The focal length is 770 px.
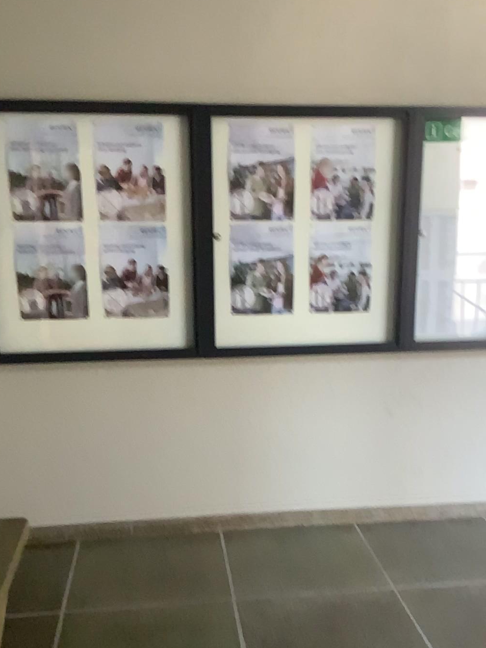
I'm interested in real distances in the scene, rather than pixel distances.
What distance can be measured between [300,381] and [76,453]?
111 centimetres

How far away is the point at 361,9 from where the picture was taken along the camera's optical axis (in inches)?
135

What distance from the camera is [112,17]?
331cm

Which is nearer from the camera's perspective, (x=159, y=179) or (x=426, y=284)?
(x=159, y=179)

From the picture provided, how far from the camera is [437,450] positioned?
3.81 meters

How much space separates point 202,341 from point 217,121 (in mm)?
988

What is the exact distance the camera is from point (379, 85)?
3489 mm

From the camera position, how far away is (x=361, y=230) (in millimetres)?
3580

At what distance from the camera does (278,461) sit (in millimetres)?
3724

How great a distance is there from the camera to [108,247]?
3459 mm

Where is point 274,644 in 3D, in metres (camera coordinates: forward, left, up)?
(2.74, -0.12, -1.17)

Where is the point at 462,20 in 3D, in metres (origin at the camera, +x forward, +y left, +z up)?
(3.47, -0.99, 1.36)

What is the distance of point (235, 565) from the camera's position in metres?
3.34

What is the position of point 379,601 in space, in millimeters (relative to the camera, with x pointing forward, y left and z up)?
(3023, -550, -1120)

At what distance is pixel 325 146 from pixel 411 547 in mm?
1886

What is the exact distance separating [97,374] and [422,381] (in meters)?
1.57

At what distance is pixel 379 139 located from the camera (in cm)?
351

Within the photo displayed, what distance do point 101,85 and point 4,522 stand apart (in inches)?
73.2

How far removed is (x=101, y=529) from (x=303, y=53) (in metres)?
2.37
